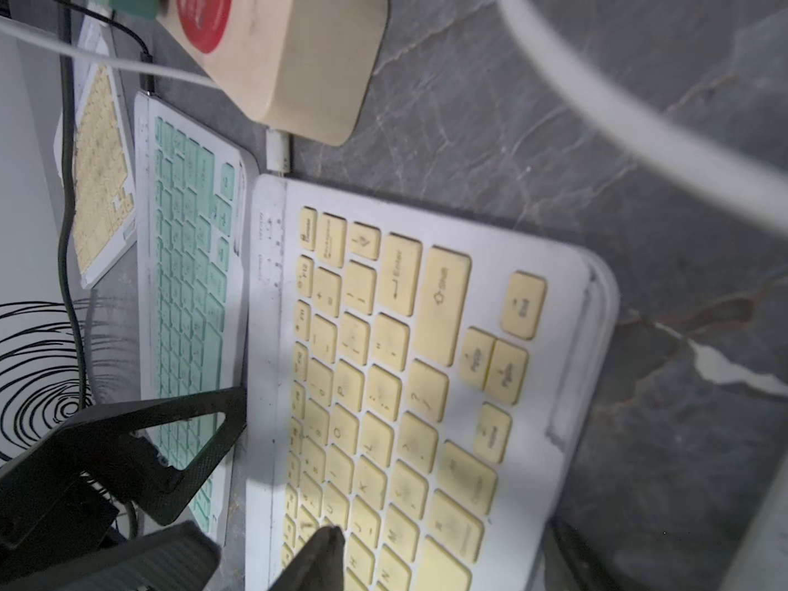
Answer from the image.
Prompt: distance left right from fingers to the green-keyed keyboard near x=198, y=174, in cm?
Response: left by 12.6 centimetres

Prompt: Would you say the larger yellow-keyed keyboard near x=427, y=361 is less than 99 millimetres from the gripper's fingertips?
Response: yes

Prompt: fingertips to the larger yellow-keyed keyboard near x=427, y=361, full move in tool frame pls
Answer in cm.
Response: left by 0.6 centimetres, up by 3.1 centimetres and forward by 3.2 centimetres

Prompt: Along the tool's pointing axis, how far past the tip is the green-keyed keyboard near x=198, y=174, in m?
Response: approximately 0.138 metres

